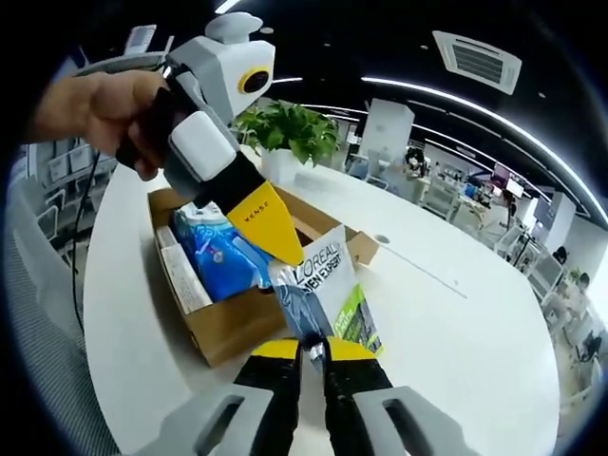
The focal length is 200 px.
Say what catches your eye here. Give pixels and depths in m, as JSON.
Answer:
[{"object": "table", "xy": [456, 351], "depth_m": 0.213}, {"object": "box", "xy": [232, 321], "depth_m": 0.140}, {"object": "pouch", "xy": [320, 294], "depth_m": 0.125}]

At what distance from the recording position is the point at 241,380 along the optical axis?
0.062m

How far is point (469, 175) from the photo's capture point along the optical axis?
438.1 cm

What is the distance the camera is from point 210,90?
91mm

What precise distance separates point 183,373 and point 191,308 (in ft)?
0.259

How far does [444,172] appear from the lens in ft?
15.936

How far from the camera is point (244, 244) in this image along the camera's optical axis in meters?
0.236

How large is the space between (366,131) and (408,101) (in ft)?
5.131

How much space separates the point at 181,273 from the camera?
0.167 metres

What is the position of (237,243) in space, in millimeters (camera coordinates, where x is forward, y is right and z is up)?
(231, -92, 1)

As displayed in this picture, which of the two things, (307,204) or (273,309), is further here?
(307,204)

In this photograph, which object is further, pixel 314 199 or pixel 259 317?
pixel 314 199

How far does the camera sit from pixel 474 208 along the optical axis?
6.465 ft

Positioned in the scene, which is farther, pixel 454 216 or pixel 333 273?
pixel 454 216

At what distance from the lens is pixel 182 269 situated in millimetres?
171

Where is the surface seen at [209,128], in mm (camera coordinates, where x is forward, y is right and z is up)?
(67, -44, 49)

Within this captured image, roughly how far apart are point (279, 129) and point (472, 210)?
264.0 cm

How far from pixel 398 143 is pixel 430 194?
2.874m
